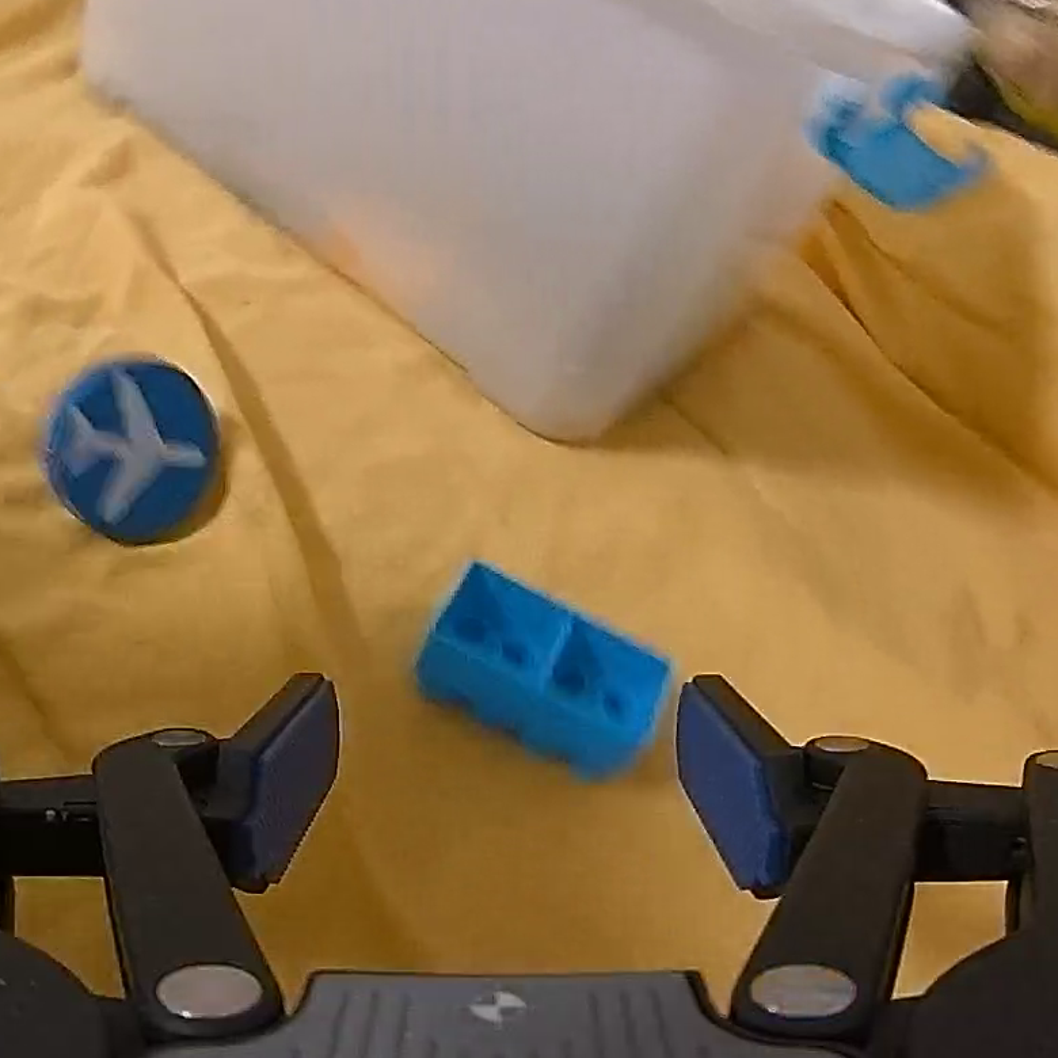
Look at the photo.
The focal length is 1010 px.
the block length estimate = 50 millimetres.
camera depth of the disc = 208 millimetres.
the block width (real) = 30 millimetres.
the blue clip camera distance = 226 millimetres.
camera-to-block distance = 202 millimetres.
